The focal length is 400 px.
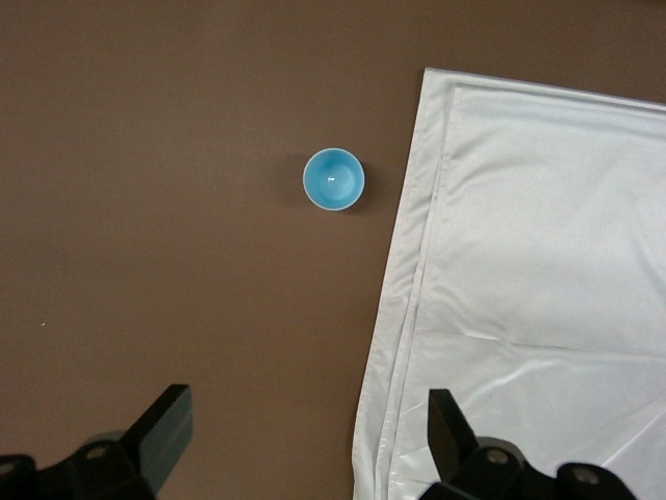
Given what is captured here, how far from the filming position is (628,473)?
61.6cm

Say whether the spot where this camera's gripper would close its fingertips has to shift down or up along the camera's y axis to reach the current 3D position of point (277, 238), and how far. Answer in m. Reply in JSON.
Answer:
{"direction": "up", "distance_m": 0.087}

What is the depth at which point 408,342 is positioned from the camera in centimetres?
60.4

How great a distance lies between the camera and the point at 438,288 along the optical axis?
59.2 cm

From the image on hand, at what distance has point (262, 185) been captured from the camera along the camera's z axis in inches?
23.12

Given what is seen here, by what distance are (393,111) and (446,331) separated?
1.075 ft

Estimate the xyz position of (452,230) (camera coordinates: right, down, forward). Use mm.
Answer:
(167, -34, 580)

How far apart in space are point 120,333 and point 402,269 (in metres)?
0.447

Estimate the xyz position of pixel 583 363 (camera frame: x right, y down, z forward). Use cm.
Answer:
(36.9, 16.2, 59.7)

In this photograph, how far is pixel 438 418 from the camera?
13.5 cm

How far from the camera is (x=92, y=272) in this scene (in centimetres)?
61.4

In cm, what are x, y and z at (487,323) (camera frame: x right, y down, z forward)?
(22.4, 10.2, 59.6)

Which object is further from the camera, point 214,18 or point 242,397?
point 242,397

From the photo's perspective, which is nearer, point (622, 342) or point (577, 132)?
point (577, 132)

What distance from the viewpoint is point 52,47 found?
0.572 meters

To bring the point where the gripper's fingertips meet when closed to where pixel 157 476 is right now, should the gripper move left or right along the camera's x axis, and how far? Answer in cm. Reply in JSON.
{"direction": "left", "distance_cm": 4.4}

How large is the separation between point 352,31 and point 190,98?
24.6 centimetres

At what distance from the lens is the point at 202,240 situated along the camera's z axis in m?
0.601

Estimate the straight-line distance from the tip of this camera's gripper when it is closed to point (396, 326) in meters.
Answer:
0.452

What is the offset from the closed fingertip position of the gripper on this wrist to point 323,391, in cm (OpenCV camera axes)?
(-1.0, 14.9, 45.9)

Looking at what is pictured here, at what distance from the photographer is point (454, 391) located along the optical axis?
0.611m

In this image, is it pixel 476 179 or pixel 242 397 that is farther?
pixel 242 397

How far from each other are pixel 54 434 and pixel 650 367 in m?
0.938

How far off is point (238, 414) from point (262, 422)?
0.131 feet

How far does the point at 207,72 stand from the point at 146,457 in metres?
0.567
